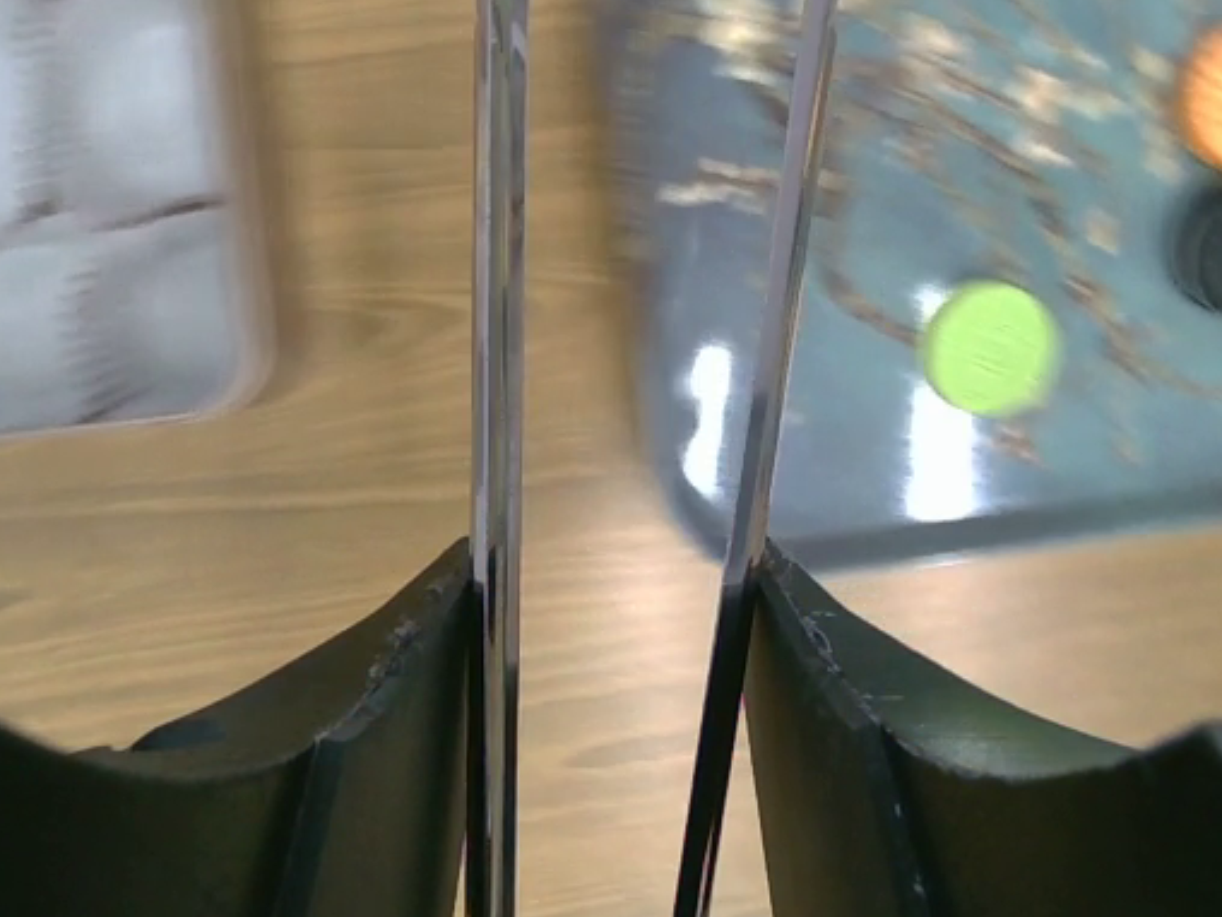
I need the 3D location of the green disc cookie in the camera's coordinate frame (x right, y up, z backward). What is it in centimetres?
[12.3, 3.5, -31.3]
